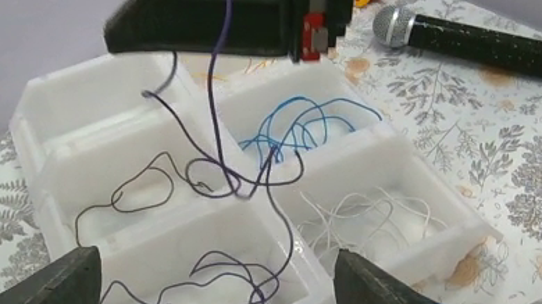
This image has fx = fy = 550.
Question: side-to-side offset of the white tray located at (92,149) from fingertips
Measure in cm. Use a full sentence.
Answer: Seen from the wrist camera, the white tray located at (92,149) is offset from the fingertips by 12.1 cm left.

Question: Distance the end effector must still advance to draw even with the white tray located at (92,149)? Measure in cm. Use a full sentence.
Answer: The gripper's remaining advance to be level with the white tray located at (92,149) is 27.4 cm.

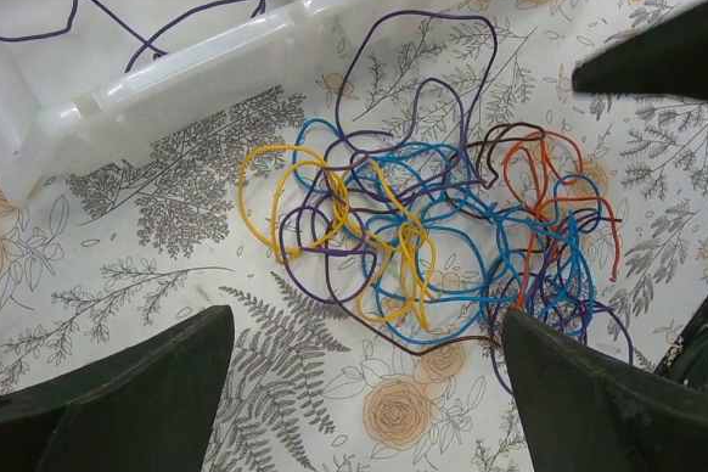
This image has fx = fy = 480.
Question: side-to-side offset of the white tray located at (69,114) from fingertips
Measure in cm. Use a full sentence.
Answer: Seen from the wrist camera, the white tray located at (69,114) is offset from the fingertips by 11.1 cm left.

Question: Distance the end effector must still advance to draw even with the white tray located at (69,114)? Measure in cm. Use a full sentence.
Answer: The gripper's remaining advance to be level with the white tray located at (69,114) is 7.1 cm.

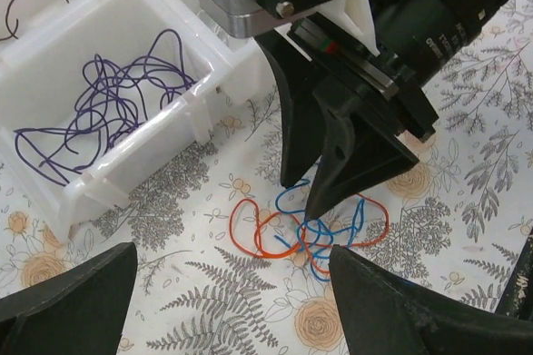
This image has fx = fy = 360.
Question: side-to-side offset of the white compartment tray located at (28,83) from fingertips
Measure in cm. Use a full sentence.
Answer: Seen from the wrist camera, the white compartment tray located at (28,83) is offset from the fingertips by 16.3 cm left.

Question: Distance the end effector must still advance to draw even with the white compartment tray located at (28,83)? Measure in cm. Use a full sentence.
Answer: The gripper's remaining advance to be level with the white compartment tray located at (28,83) is 17.1 cm.

